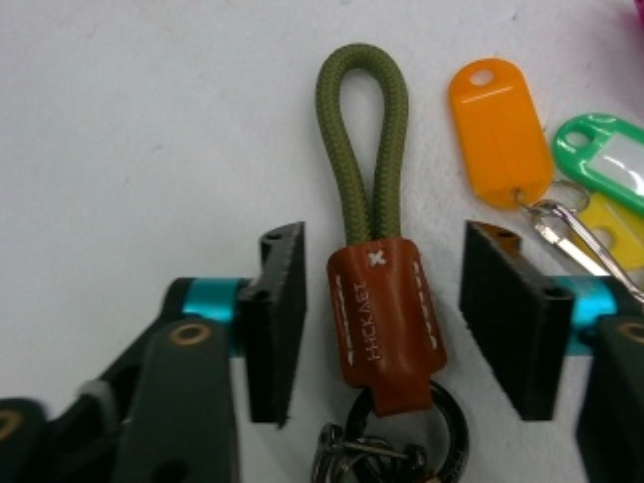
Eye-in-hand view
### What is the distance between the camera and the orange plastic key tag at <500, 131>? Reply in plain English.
It's 0.12 m away.

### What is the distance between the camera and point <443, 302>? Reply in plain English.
It's 0.11 m away.

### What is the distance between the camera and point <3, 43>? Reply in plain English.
It's 0.17 m away.

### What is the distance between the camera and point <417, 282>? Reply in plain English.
It's 0.10 m away.

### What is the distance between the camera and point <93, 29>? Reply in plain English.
It's 0.16 m away.

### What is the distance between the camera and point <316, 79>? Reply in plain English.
It's 0.14 m away.

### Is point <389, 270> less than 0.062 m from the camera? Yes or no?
No

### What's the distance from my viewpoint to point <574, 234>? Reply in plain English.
Roughly 0.11 m from the viewpoint.

